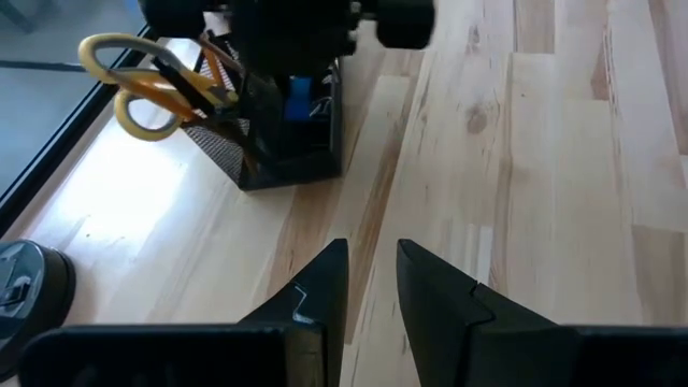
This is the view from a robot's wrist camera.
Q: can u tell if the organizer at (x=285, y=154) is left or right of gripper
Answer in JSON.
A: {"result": "left"}
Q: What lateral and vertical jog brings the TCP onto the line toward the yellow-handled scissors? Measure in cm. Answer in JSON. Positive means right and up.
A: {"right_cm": -13.9, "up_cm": 4.9}
